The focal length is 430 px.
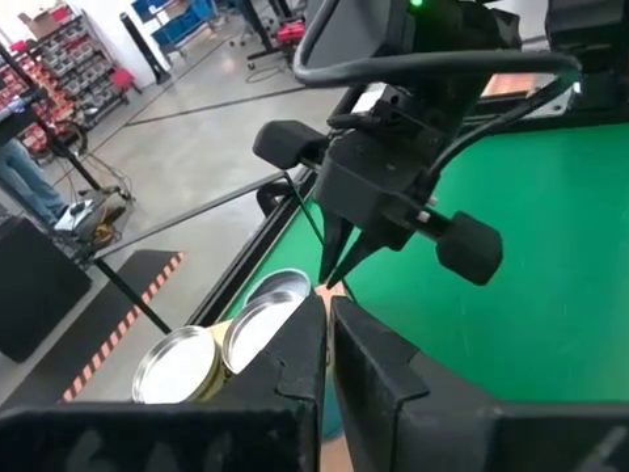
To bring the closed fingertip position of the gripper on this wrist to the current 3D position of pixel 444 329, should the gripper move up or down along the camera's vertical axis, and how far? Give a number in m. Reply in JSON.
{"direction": "down", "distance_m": 0.066}

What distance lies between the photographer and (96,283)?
252.7 cm

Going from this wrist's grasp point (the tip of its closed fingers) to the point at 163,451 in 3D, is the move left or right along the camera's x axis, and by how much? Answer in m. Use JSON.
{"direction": "left", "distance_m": 0.016}

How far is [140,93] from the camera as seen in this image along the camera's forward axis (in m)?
5.57

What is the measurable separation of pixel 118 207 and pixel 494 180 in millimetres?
3133

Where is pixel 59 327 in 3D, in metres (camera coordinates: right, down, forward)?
(-1.457, 0.520, 2.322)

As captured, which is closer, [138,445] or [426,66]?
[138,445]

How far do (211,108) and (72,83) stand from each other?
83.86 inches

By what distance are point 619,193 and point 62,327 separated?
262.1 centimetres

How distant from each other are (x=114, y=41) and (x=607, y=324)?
6052mm

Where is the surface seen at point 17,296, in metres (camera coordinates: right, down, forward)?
(-1.592, 0.327, 2.163)

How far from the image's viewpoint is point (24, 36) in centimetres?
449.4

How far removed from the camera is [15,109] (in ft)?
8.60

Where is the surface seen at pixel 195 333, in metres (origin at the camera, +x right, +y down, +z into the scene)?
(-0.087, 0.072, 0.307)

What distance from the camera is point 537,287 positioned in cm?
39.1

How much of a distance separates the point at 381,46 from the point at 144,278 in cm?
238.8

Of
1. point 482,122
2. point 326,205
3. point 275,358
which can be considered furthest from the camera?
point 482,122

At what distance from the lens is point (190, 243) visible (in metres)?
2.46

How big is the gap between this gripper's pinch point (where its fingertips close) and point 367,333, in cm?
2.8

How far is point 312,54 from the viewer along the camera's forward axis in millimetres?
220

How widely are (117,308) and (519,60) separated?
239.3 centimetres

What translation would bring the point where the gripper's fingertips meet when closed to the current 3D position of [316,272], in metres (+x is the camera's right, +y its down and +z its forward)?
(-0.002, 0.024, 0.415)

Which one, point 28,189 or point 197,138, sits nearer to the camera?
point 28,189

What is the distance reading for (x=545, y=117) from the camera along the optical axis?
53.6cm

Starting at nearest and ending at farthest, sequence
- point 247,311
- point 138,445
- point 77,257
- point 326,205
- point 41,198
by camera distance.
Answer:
point 138,445, point 326,205, point 247,311, point 77,257, point 41,198

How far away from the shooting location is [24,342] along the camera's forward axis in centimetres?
220.1

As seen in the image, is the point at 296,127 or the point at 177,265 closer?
the point at 296,127
